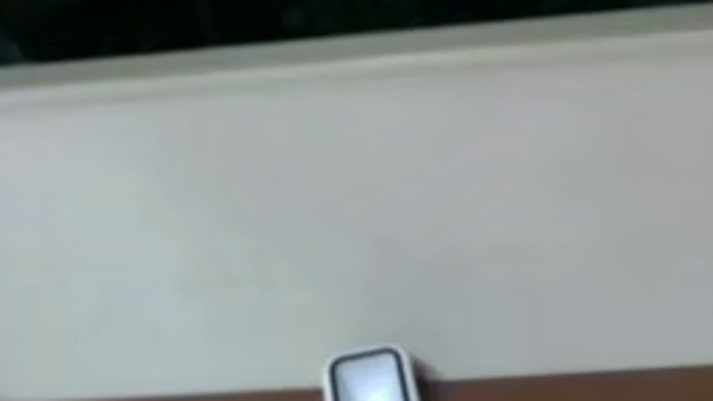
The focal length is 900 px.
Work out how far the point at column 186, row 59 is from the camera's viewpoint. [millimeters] Depth: 884 mm.
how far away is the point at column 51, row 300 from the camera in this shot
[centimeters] 101.4 cm.
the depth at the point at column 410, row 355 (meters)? About 0.972 m from the camera.
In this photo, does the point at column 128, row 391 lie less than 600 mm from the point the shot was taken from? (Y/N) N
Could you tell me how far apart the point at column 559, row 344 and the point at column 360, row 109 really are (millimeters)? roughly 327 mm
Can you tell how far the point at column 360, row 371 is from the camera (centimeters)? It's 88.2 cm away.
